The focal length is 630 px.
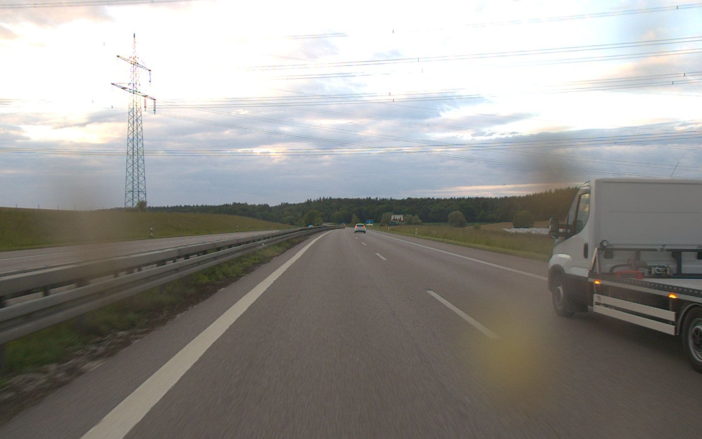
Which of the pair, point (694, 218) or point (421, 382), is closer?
point (421, 382)

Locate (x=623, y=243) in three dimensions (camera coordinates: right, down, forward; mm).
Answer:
(3669, 311, 8485)

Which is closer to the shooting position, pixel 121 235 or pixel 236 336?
pixel 236 336

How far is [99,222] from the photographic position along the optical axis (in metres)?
67.3

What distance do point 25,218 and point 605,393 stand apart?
197ft

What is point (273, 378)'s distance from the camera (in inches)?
240

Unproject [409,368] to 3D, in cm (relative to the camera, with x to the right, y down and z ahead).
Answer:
(61, 148, 656)

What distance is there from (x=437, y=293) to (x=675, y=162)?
615cm

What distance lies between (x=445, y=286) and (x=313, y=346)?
7977mm

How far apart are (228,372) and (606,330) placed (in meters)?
5.65

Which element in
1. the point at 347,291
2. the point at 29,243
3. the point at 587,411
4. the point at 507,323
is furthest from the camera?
the point at 29,243

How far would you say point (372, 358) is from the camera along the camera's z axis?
276 inches

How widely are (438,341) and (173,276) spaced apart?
5.56m

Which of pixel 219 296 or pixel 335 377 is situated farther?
pixel 219 296

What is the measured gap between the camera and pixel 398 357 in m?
7.13

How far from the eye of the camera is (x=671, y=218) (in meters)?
8.20

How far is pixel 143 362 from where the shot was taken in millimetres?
6725

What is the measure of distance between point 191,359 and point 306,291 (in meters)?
6.80

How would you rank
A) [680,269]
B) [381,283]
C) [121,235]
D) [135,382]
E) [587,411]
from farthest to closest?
[121,235] → [381,283] → [680,269] → [135,382] → [587,411]

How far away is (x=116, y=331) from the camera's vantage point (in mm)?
8540

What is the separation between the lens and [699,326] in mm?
6793

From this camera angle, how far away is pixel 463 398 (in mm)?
5492

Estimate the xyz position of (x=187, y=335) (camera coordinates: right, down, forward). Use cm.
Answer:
(-216, 146, 832)
